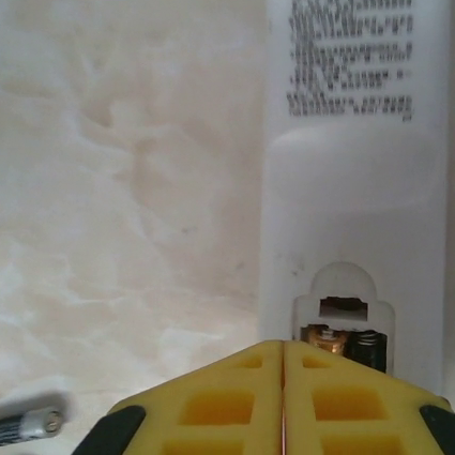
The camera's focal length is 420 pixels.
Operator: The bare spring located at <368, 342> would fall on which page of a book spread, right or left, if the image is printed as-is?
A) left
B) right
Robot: B
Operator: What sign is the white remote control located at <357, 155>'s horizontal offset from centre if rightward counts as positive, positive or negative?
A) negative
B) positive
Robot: B
